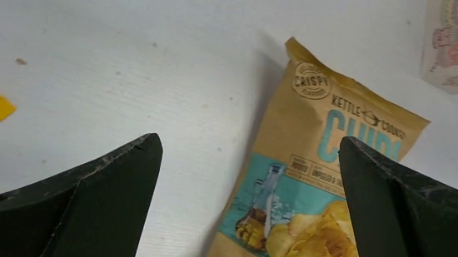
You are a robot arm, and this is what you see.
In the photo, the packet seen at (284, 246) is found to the right of the gripper.
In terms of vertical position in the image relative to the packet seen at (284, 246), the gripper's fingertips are further up.
